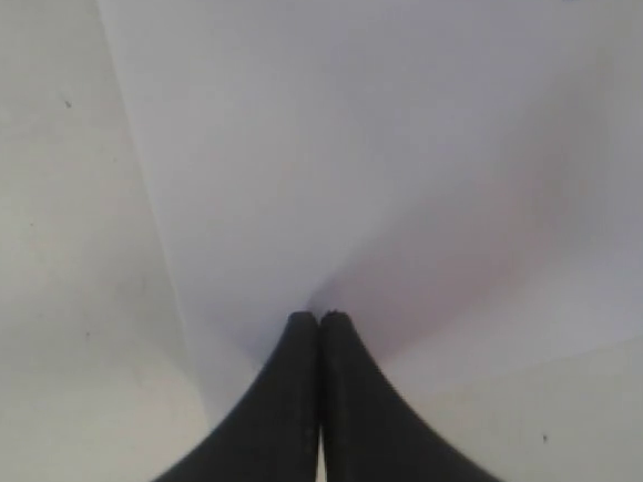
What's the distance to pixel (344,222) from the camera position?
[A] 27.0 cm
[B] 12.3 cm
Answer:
[B]
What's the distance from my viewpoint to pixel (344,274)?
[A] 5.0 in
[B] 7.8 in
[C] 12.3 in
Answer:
[A]
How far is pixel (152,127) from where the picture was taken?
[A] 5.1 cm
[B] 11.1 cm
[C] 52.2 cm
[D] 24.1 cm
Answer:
[B]
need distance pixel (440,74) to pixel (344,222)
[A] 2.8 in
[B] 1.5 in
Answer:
[B]
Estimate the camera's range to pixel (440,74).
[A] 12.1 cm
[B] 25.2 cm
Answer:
[A]
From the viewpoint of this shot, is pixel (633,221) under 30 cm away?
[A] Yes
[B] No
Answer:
[A]
